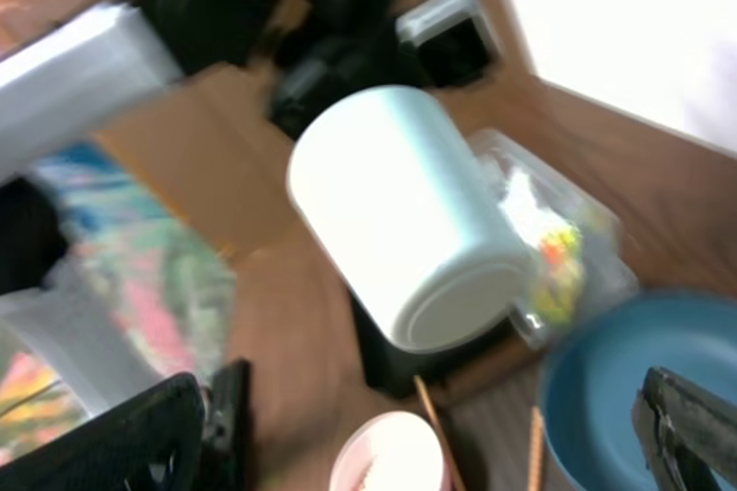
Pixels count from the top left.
L/R offset from the jaws to the bowl at (390, 462):
left by 24 millimeters
Wrist-cam up/down from the tool axis toward the bowl at (390, 462):
down
